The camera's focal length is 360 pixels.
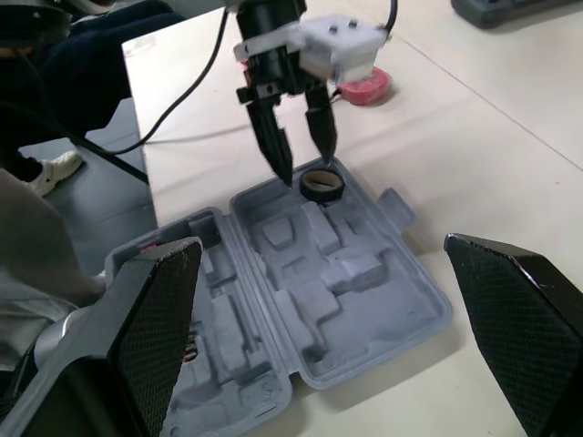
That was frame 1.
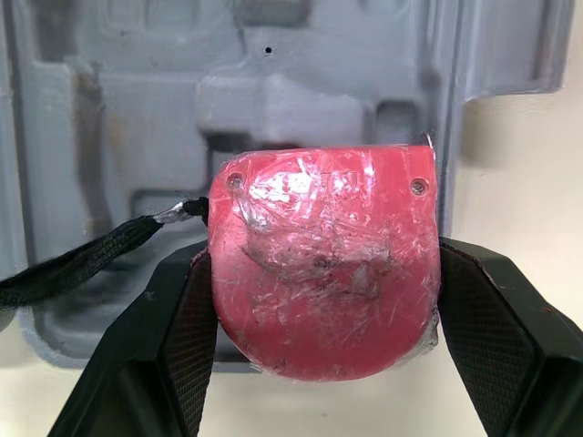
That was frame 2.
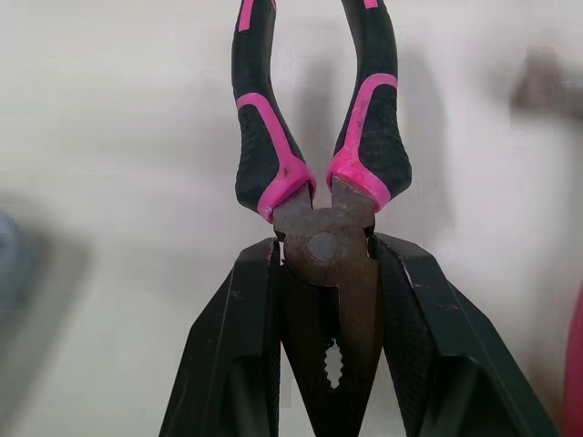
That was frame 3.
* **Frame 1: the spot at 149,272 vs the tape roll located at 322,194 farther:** the tape roll located at 322,194
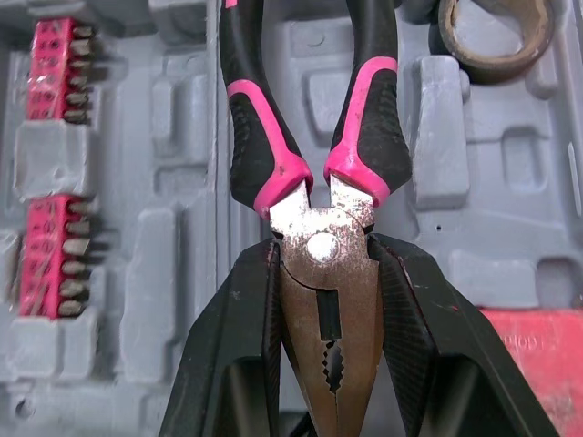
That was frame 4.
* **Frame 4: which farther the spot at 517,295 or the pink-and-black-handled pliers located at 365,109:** the spot at 517,295
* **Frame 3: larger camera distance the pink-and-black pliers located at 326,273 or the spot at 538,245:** the spot at 538,245
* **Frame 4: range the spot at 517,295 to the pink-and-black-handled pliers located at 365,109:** 3.2 in
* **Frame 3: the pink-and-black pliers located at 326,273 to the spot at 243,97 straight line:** 2.4 in
